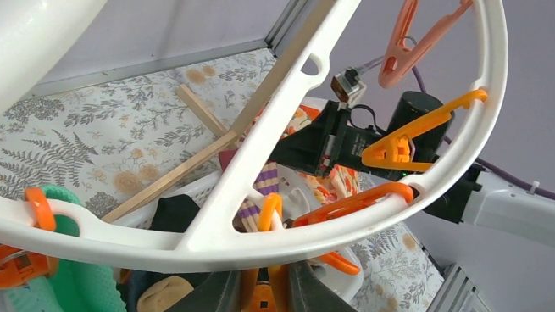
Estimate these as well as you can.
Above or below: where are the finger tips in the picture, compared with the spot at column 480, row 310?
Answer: In the picture, the finger tips are above the spot at column 480, row 310.
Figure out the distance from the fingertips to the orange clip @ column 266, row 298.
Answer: I'd put it at 0.027 m.
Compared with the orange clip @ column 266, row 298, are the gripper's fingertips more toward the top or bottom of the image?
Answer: The gripper's fingertips are nearer the top of the image than the orange clip @ column 266, row 298.
